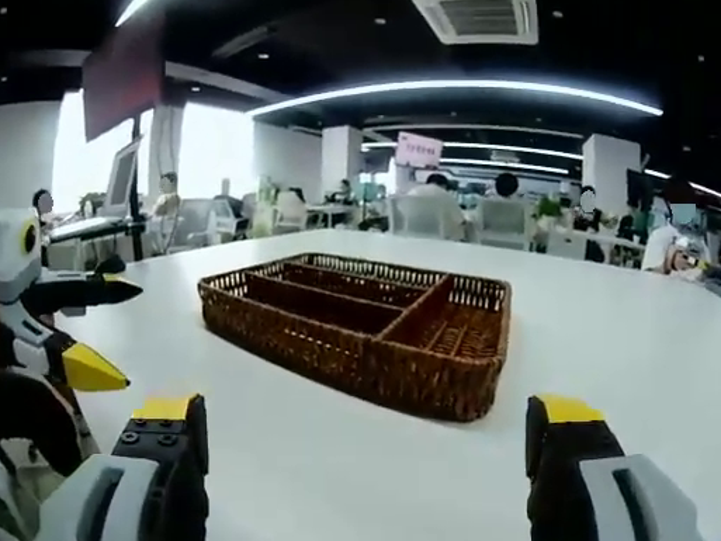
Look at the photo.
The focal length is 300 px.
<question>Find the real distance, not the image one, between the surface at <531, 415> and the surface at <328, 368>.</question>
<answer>182 mm</answer>
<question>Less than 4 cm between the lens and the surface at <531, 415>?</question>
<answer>no</answer>
